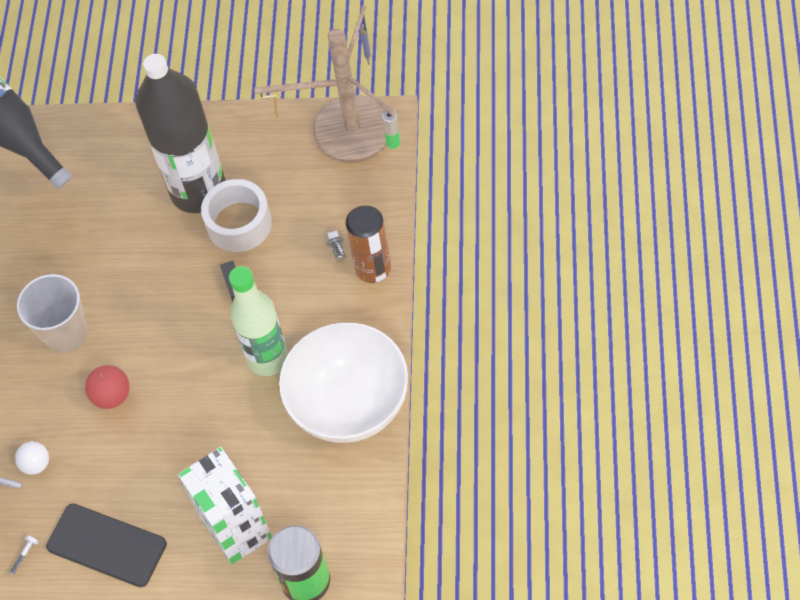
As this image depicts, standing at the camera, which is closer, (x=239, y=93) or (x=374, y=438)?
(x=374, y=438)

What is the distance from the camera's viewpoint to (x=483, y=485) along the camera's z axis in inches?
110.49

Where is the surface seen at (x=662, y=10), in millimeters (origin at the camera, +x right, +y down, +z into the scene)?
(537, -593, 3283)

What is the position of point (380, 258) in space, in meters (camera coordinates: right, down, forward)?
(-0.028, -0.059, 2.271)

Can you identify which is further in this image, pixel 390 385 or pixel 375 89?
pixel 375 89

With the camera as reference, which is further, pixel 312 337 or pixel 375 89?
pixel 375 89

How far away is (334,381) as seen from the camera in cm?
224.8

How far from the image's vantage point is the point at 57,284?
2.273 meters

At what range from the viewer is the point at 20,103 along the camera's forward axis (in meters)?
2.320

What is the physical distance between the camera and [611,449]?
2820 mm

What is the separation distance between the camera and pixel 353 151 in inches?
95.41

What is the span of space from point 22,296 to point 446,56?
4.241 ft

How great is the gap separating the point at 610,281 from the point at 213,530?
1.187 m

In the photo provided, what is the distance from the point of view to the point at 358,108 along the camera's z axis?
2.462 metres

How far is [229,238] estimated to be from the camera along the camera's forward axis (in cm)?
233.6

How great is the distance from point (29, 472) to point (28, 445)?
37 millimetres

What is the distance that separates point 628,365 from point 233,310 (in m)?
0.994

